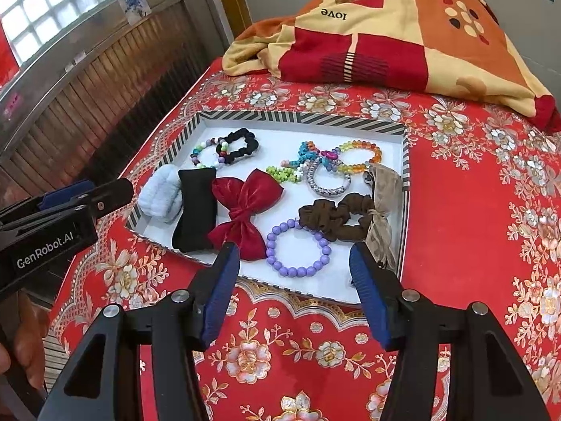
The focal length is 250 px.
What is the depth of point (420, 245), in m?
0.237
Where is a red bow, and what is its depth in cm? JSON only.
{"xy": [249, 198], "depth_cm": 28.6}
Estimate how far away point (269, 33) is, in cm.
46.9
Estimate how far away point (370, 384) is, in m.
0.165
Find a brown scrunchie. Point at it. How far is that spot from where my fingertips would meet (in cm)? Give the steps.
Where the fingertips would meet: at (292, 252), depth ≈ 12.9 cm
Brown scrunchie: at (320, 216), depth ≈ 25.4 cm
Ahead = object depth - fingertip depth = 25.4 - 12.9 = 12.5 cm
Right of the fingertips ≈ 3.0 cm
Down from the fingertips ≈ -0.4 cm
Straight-line distance = √(ahead² + right² + down²) = √(12.5² + 3.0² + (-0.4)²) = 12.9 cm
